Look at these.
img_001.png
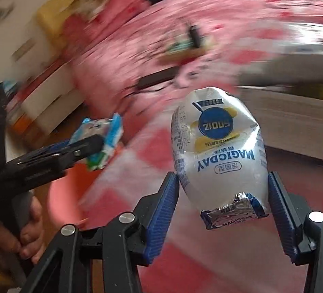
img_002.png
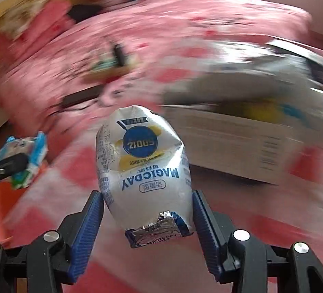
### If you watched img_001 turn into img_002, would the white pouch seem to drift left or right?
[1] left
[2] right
[1] left

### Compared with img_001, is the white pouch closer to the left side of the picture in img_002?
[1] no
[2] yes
[2] yes

